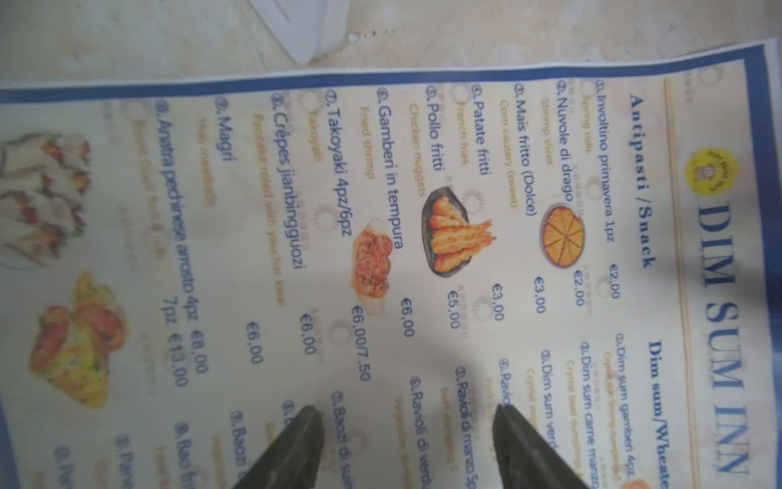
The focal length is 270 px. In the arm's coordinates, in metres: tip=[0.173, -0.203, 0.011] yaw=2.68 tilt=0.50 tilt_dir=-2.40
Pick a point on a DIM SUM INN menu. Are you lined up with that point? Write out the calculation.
DIM SUM INN menu: pixel (405, 250)
Spot straight below the gripper: (400, 413)
Offset right in the picture ≈ 0.001 m
Offset up in the picture ≈ 0.053 m
Picture right, in the arm's axes = (cos(yaw), sin(yaw)) = (cos(2.68), sin(2.68)) = (-0.895, 0.445)
Picture up, in the arm's axes = (-sin(yaw), cos(yaw)) = (-0.445, -0.895)
Move = offset right × picture right + offset up × picture up = 0.001 × (-0.895, 0.445) + 0.053 × (-0.445, -0.895) = (-0.024, -0.047) m
New position = tip + move = (0.173, -0.203) + (-0.024, -0.047) = (0.149, -0.250) m
Length of the move = √((-0.024)² + (-0.047)²) = 0.053 m
Lined up (within 0.02 m)? 0.053 ≥ 0.02, so no
